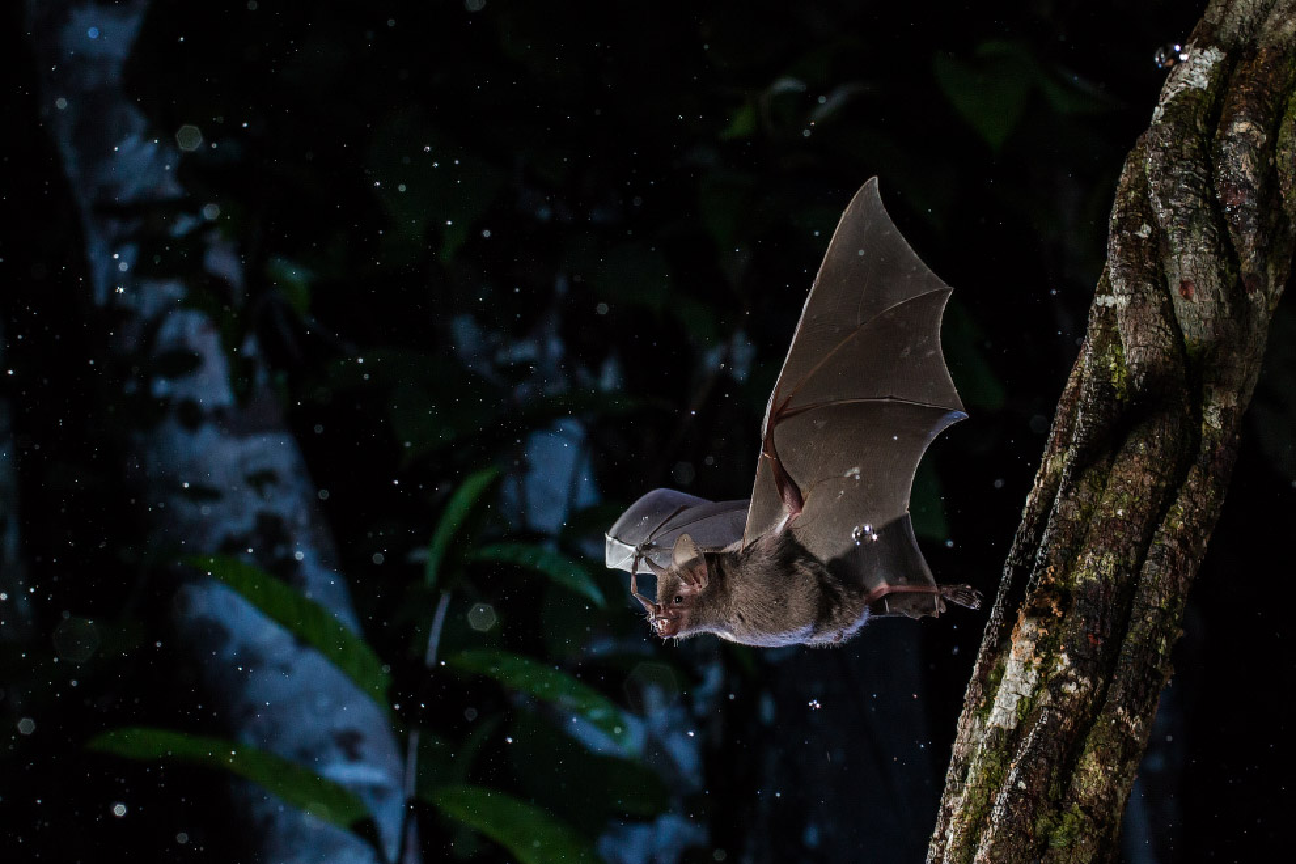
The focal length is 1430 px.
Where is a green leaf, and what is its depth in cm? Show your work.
Location: (241, 766)
Edges: (94, 737), (367, 808)
Span in pixels = sqrt((367 - 94)^2 + (808 - 737)^2) = 282 px
Real span ≈ 15.0 cm
Distance = focal length * real span / span in pixels = 1430 * 15.0 / 282 = 76.1 cm
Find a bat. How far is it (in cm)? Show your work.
Location: (818, 469)
Edges: (732, 638), (920, 261)
Span in pixels = sqrt((920 - 732)^2 + (638 - 261)^2) = 421 px
Real span ≈ 14.4 cm
Distance = focal length * real span / span in pixels = 1430 * 14.4 / 421 = 48.9 cm
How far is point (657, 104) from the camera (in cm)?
88.8
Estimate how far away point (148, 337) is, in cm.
95.4
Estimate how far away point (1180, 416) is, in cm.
40.6
